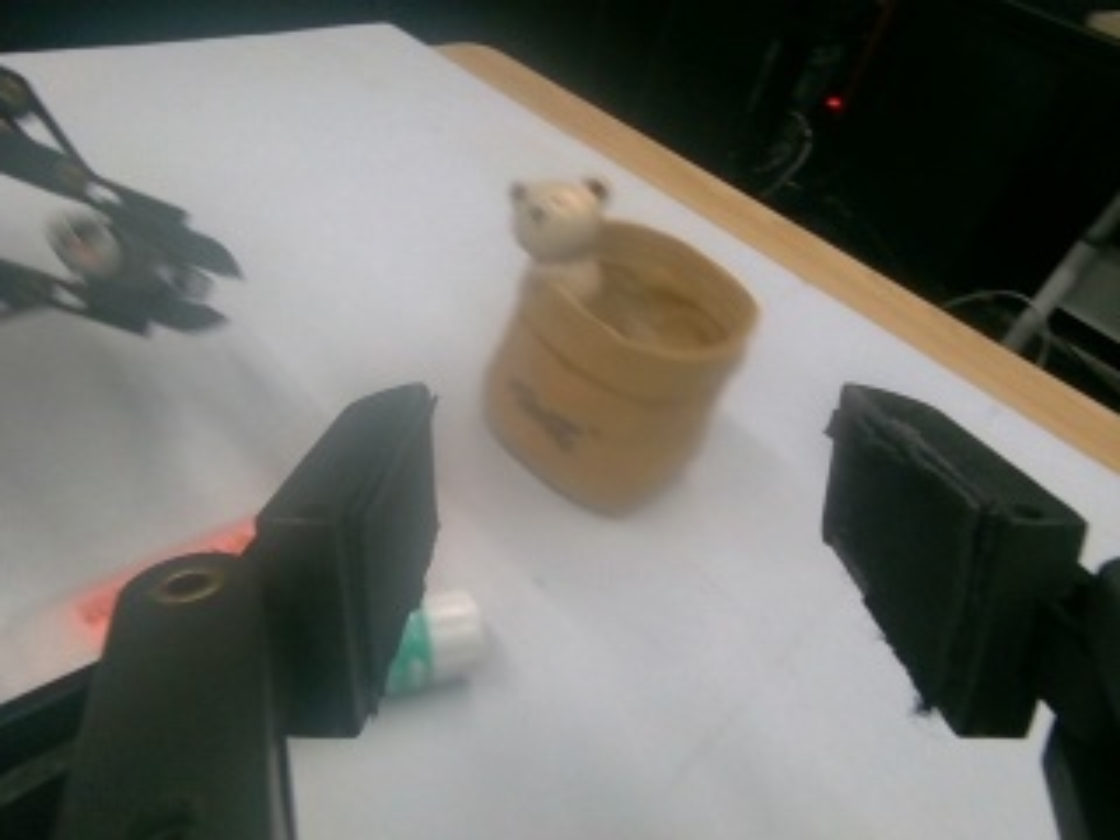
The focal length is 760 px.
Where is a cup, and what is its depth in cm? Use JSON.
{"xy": [621, 376], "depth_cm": 23.2}
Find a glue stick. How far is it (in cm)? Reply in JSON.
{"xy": [435, 638], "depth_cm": 20.1}
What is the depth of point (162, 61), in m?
0.46
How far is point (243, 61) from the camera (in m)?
0.49
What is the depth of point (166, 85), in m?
0.44
